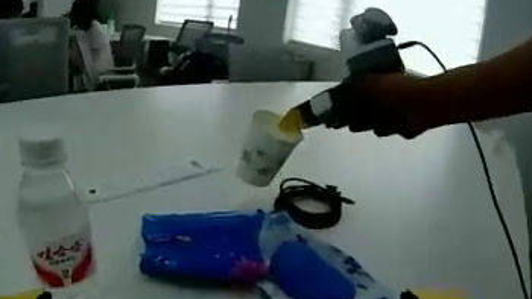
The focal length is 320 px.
1. Someone behind the camera has a finger on the white paper cup. Should I tell them to slide it right or left to reach the bottle at pixel 50,208?
left
2. Which of the bottle at pixel 50,208 or the white paper cup could the wrist camera touch with a longer straight move?
the white paper cup
3. If someone who confuses left with right were asked to point at the object on the left here, which would they point at, the white paper cup or the bottle at pixel 50,208?
the white paper cup
4. With y measured downward from the top of the image, whose center has the higher y number, the bottle at pixel 50,208 or the white paper cup?
the bottle
